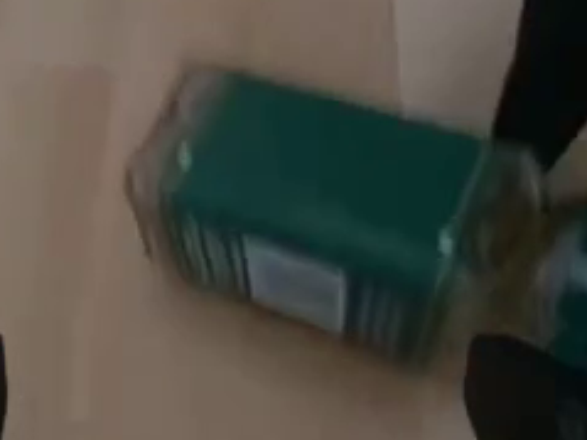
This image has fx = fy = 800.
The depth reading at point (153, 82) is 24.3 cm.
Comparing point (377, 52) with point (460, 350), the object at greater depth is point (377, 52).
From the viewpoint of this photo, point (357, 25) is 25.2 cm away.
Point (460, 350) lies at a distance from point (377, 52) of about 9.6 cm.
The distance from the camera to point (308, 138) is 17.7 cm.
